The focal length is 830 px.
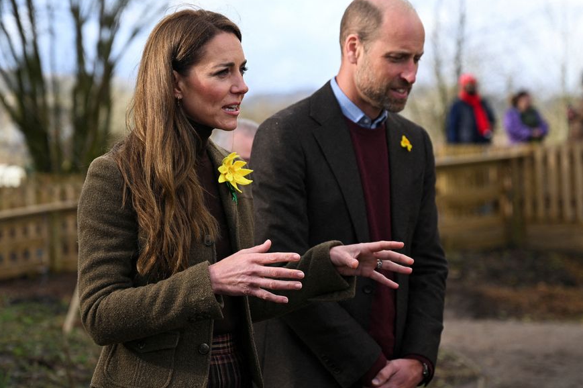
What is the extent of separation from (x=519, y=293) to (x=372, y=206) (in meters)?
7.84

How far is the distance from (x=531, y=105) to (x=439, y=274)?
39.1 feet

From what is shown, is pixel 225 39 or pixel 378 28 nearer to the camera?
pixel 225 39

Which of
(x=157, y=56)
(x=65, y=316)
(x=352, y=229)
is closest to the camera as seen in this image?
(x=157, y=56)

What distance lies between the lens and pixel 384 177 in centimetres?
318

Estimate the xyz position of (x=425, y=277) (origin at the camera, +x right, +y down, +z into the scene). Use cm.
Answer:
(52, 33, 326)

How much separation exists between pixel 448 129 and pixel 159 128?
12.5m

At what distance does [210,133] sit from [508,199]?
11.0m

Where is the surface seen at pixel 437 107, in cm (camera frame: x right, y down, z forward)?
(572, -340, 3261)

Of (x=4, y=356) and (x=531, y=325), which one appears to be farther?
(x=531, y=325)

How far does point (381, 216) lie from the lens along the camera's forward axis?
3.14m

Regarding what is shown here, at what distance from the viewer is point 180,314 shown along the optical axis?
6.85 feet

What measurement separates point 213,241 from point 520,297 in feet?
28.0

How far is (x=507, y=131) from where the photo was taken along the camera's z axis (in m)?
14.2

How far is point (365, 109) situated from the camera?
3221 mm

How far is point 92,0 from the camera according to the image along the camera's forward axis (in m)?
14.6

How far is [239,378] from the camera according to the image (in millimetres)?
2387

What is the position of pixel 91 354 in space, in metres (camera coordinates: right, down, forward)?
(-1.60, 1.29, 6.68)

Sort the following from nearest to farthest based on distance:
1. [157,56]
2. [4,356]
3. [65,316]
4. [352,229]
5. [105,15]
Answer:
[157,56], [352,229], [4,356], [65,316], [105,15]

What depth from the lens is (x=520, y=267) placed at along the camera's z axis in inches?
453

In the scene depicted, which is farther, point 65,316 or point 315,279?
point 65,316

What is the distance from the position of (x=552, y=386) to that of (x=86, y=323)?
17.0ft

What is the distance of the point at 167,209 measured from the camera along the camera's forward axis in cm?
221
